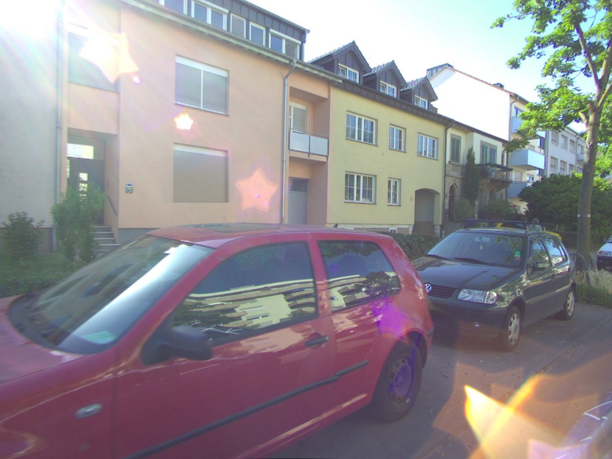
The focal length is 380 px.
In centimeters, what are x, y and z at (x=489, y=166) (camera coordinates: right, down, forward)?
(1339, -440, 2832)

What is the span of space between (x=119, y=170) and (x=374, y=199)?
1332 centimetres

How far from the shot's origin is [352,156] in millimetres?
19503

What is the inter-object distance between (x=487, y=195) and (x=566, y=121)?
18527mm

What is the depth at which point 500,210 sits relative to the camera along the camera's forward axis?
2760cm

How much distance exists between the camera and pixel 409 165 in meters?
22.9

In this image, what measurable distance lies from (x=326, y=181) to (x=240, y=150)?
16.7ft

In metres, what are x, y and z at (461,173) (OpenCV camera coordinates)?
(11.05, -3.85, 27.42)

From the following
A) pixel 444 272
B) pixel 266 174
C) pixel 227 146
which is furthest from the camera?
pixel 266 174

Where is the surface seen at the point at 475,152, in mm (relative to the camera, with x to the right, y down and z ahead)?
(12003, -5294, 27380)

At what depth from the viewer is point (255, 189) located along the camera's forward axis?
15.5 metres

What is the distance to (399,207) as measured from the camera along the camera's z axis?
22.4 meters

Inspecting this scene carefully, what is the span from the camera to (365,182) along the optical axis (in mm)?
20611

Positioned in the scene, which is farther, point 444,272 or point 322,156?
point 322,156

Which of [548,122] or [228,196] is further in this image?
[228,196]

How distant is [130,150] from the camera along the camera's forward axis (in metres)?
12.1

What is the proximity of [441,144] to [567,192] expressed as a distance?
8990 mm

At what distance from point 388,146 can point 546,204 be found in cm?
1378

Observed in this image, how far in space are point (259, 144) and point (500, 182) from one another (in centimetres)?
2090

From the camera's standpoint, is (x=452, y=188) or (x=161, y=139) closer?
(x=161, y=139)

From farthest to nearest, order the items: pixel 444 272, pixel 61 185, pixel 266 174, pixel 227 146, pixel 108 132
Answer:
pixel 266 174 > pixel 227 146 > pixel 108 132 > pixel 61 185 > pixel 444 272

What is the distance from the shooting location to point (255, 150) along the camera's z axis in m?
15.5

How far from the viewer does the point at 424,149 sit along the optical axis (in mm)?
24281
